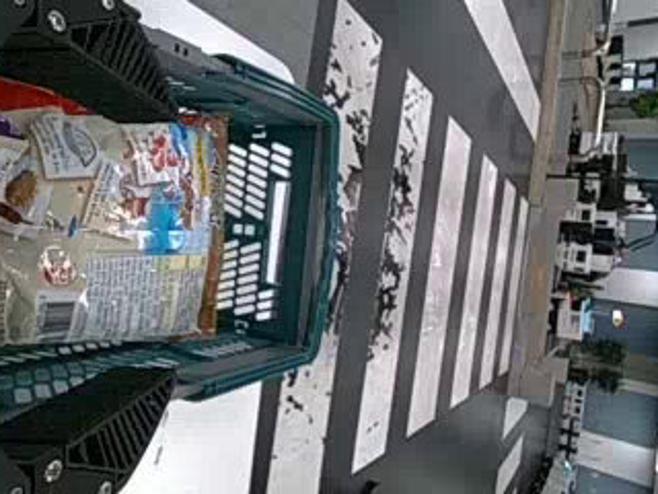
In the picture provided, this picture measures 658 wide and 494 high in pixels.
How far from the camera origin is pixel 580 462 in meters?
12.245

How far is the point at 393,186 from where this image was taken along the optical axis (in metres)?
2.473

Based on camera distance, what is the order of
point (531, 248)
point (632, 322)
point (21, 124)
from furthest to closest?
point (632, 322), point (531, 248), point (21, 124)

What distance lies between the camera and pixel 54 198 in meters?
0.238

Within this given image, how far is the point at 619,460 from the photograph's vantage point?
38.634 ft

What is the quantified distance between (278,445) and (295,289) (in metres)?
1.680

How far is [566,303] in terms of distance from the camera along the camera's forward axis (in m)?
7.886

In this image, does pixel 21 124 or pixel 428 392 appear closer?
pixel 21 124

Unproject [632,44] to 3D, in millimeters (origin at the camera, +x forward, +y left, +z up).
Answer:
(12622, -8863, 5935)

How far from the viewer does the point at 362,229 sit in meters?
2.237

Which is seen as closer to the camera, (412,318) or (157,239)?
(157,239)

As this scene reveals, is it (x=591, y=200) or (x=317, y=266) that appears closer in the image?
(x=317, y=266)

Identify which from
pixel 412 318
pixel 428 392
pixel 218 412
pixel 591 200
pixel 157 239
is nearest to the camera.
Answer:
pixel 157 239

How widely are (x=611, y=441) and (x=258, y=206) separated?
1490.6 cm

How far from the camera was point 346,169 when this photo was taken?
6.763ft

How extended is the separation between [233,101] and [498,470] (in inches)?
267.62

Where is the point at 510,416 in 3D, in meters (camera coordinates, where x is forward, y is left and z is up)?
(6.287, -2.605, -2.429)

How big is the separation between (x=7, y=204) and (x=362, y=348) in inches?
88.38

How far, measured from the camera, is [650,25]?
40.810 ft

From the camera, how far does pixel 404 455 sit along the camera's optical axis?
297.7 cm

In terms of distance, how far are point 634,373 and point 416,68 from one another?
13.000m

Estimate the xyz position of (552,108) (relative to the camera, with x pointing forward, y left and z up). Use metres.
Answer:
(5.816, -2.973, 1.855)

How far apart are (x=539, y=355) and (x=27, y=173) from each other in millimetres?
7184
